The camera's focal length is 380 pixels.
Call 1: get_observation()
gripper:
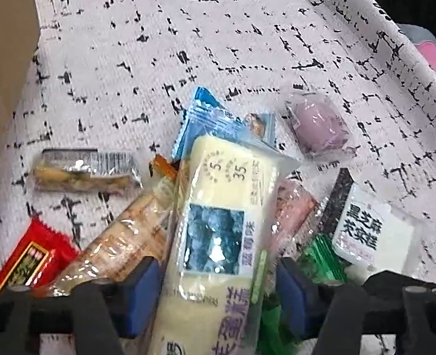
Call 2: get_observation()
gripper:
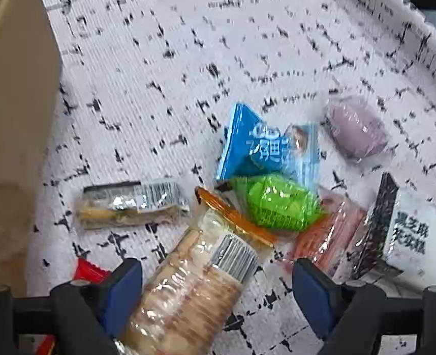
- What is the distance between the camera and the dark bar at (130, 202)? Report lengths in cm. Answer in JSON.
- {"answer_cm": 18.1}
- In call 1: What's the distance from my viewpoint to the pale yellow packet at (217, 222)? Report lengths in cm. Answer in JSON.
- {"answer_cm": 15.8}
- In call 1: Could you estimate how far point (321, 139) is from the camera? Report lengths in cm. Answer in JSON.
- {"answer_cm": 23.5}
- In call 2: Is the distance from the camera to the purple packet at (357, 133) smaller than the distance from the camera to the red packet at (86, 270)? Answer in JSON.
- {"answer": false}
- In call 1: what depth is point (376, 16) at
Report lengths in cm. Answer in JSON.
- {"answer_cm": 29.9}
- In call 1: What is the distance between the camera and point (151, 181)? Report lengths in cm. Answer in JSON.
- {"answer_cm": 19.3}
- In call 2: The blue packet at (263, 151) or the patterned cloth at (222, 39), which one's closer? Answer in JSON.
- {"answer": "blue packet"}
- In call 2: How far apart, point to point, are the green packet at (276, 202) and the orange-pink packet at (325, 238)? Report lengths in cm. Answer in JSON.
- {"answer_cm": 3.4}
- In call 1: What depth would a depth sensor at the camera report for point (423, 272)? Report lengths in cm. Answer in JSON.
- {"answer_cm": 22.6}
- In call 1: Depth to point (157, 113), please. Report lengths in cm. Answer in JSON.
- {"answer_cm": 23.2}
